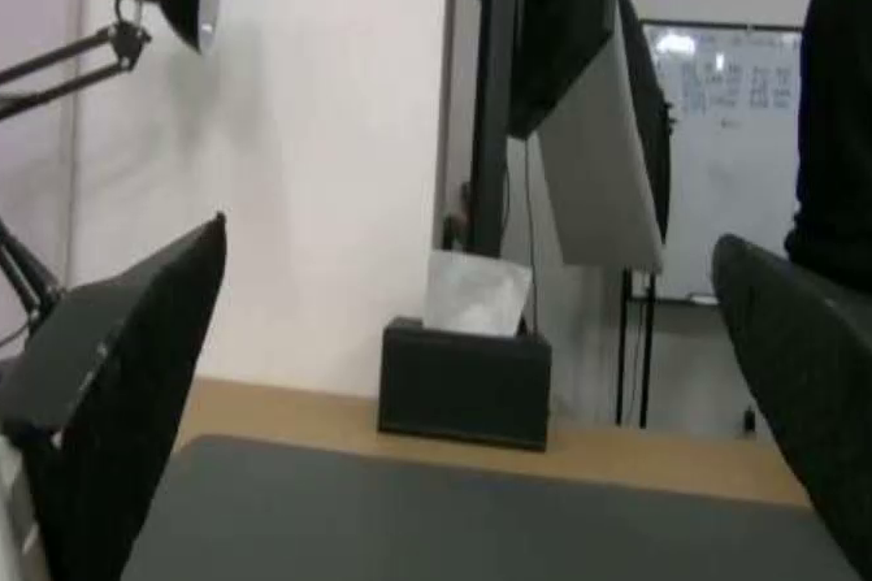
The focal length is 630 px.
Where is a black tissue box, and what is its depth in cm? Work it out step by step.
Location: (451, 386)
Opposite edges: (381, 373), (549, 394)
Size in the image = √((549 − 381)² + (394 − 373)²) = 169 px
Real size ≈ 19.3 cm
Depth = focal length × real size ÷ size in the image = 630 × 19.3 ÷ 169 = 71.9 cm
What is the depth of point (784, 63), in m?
2.677
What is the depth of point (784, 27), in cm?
273.8
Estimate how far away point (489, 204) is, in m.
1.012
